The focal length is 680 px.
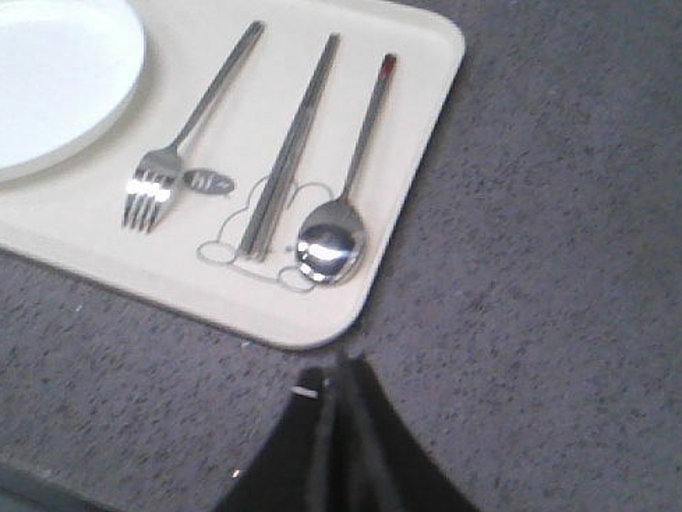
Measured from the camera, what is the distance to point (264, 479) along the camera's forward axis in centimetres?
7.9

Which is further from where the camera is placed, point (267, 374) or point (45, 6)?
point (45, 6)

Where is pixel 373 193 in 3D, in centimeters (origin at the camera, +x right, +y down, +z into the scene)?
(1.9, -3.6, 39.6)

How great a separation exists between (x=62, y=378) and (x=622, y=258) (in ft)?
0.96

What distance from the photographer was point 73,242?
0.37 m

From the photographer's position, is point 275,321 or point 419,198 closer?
point 275,321

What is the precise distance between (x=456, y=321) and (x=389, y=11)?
243mm

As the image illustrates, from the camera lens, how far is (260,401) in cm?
32.5

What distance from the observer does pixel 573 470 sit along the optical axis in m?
0.31

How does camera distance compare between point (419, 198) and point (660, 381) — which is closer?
point (660, 381)

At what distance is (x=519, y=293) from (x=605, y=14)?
0.831 ft

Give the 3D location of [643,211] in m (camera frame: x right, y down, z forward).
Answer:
(0.171, -0.025, 0.394)

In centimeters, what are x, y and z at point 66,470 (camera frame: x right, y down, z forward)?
(-12.1, 9.4, 30.5)

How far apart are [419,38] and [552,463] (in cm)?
29.5

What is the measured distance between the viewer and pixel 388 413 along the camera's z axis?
0.313ft

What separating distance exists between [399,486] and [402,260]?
0.30m

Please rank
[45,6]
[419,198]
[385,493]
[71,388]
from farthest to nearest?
[45,6]
[419,198]
[71,388]
[385,493]

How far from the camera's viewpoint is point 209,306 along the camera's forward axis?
1.149ft

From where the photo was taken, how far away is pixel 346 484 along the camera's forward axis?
0.293 ft

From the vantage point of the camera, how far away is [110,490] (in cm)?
30.1

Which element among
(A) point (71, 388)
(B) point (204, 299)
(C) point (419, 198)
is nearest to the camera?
(A) point (71, 388)

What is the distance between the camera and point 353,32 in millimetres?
477

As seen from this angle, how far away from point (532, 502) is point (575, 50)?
12.14 inches
